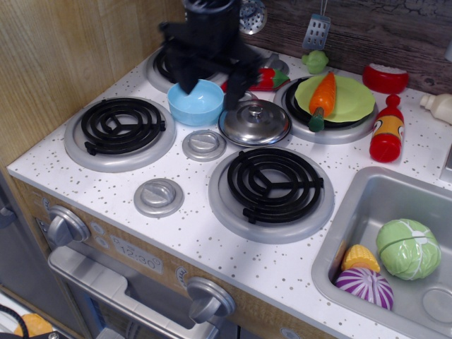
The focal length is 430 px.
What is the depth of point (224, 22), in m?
0.357
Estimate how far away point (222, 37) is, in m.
0.365
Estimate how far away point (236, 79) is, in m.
0.378
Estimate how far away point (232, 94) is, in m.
0.396
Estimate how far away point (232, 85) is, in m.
0.386
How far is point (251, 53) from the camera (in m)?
0.371
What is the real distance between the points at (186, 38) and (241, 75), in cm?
6.0
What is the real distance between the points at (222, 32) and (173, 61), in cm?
6.1
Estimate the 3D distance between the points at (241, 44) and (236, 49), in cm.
0.9
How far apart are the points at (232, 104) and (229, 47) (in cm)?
5.4
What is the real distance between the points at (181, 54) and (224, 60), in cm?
4.0
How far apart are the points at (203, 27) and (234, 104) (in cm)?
7.9
